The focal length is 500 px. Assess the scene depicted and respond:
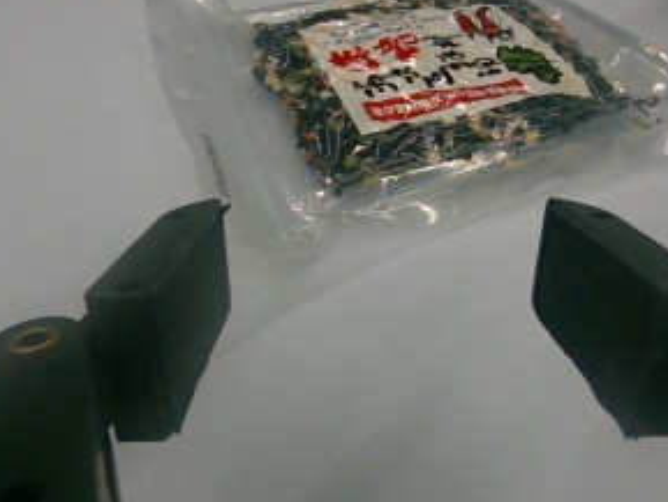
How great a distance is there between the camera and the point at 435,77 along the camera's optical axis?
0.233 metres

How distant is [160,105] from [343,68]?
91 mm

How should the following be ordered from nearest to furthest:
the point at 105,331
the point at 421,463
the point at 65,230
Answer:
1. the point at 105,331
2. the point at 421,463
3. the point at 65,230

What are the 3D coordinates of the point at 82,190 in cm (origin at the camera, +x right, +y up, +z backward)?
(-10.2, 2.4, -20.7)

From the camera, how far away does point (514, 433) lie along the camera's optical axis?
0.148m

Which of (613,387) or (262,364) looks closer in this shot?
(613,387)

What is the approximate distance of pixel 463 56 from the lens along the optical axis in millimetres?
245

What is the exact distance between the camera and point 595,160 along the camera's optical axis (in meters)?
0.230

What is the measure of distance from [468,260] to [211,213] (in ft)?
0.394

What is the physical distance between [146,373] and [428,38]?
23.4 cm

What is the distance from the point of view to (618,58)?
289mm

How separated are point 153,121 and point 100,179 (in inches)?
1.67

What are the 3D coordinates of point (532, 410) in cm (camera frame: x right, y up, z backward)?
(6.1, -4.9, -15.3)

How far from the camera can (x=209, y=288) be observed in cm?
9.3

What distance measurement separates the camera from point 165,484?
0.449ft

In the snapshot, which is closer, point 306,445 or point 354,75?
point 306,445

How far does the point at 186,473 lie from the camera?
0.139 meters

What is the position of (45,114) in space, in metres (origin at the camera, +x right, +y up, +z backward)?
(-0.136, 0.064, -0.239)

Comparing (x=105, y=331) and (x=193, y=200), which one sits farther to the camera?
(x=193, y=200)

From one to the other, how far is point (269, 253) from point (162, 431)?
11.5 centimetres

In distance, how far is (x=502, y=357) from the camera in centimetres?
16.4

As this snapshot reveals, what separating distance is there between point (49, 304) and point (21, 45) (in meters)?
0.183

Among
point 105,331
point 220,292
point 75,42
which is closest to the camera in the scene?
point 105,331
